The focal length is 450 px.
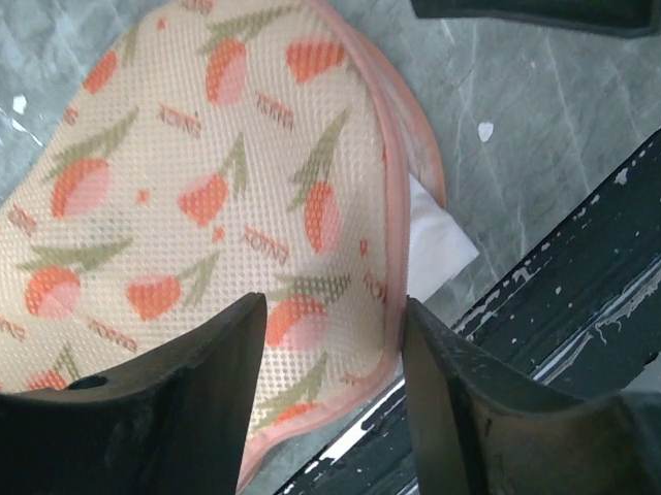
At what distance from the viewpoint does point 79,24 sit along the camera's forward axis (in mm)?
224

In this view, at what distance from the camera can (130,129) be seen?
19.1 centimetres

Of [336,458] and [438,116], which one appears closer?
[438,116]

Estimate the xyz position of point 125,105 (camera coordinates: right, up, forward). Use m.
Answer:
(-0.086, 0.060, 0.192)

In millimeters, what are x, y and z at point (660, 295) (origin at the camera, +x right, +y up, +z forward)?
(207, -30, 268)

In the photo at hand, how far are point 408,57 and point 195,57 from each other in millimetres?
111

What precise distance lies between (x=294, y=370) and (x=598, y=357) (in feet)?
0.69

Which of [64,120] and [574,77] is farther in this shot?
[574,77]

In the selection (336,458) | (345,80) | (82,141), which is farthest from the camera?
(336,458)

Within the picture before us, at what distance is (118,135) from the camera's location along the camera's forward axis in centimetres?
19.2

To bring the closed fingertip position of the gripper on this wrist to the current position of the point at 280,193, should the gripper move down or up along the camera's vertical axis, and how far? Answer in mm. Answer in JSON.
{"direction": "up", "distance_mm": 40}

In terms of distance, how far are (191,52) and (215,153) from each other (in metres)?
0.04

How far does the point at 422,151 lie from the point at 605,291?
0.503 ft

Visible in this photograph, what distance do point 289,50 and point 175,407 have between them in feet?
0.47

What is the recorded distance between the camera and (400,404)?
11.05 inches

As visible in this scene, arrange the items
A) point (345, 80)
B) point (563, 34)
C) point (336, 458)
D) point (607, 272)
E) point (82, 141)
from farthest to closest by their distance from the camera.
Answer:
point (336, 458) > point (607, 272) > point (563, 34) > point (82, 141) > point (345, 80)

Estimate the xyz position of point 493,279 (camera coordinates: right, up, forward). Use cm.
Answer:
(9.9, -2.0, 26.5)

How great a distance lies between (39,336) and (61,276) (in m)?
0.03

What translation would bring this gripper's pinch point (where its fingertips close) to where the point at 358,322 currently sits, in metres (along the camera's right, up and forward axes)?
(0.010, -0.010, 0.020)

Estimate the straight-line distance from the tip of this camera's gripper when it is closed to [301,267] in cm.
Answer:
3.0

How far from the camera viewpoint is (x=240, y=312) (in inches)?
4.71

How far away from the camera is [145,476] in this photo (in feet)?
0.21

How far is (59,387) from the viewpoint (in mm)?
199

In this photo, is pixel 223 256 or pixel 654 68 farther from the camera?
pixel 654 68

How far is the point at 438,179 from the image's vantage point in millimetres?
228

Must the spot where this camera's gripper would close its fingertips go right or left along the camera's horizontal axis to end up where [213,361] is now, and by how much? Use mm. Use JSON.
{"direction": "left", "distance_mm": 24}

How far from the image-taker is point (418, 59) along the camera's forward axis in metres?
0.23
